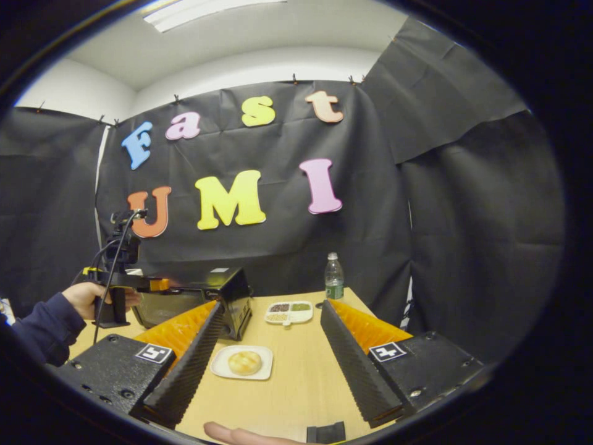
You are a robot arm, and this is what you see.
Input: Camera distance of pixel (433,235)? Answer in millimetres. Tell me briefly.
Output: Roughly 742 millimetres from the viewpoint.
Input: I want to know how far pixel (311,96) is from the camera. Answer in millimetres. Tell me briefly.
Output: 997 millimetres from the camera.
Input: I want to know how far pixel (246,212) is from the camera. Answer in millimetres. Answer in a sentence.
Output: It's roughly 926 millimetres from the lens.
Input: Find the depth of pixel (285,140). Answer in millimetres. Tell me briefly.
Output: Somewhere near 971 millimetres.
Input: How far away from the viewer does pixel (277,140) sit? Answer in millimetres. Answer in a sentence.
Output: It's about 975 millimetres away.
Input: i need the depth for pixel (315,288)
Answer in millimetres. Tell me briefly.
Output: 914 millimetres or so.
Input: Checking: how far is pixel (340,200) from my camera right now? Answer in millimetres. Tell me briefly.
Output: Roughly 941 millimetres.
